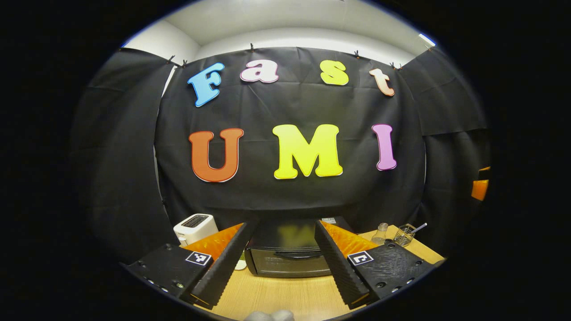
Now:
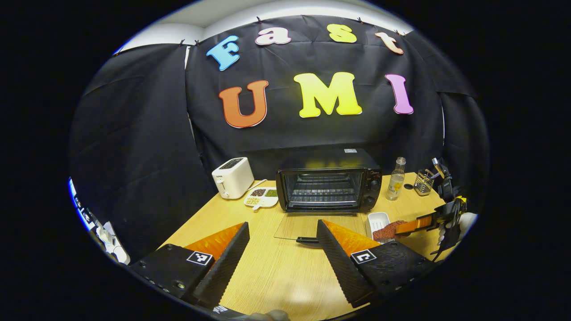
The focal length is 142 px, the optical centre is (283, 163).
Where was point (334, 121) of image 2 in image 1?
[311, 184]
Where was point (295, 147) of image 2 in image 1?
[265, 210]
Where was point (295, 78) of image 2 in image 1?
[274, 130]
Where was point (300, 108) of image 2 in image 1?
[275, 168]
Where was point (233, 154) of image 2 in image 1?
[199, 208]
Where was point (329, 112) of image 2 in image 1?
[307, 174]
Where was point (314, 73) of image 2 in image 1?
[296, 125]
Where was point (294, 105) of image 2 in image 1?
[269, 163]
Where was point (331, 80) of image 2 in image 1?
[313, 135]
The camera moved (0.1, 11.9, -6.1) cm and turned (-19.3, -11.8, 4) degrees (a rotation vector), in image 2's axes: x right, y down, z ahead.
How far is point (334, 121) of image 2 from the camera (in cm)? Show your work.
In image 1: (311, 184)
Lens distortion: too large to triangulate
Estimated depth ≈ 66.4 cm
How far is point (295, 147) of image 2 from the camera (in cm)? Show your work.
In image 1: (265, 210)
Lens distortion: too large to triangulate
Estimated depth ≈ 73.5 cm
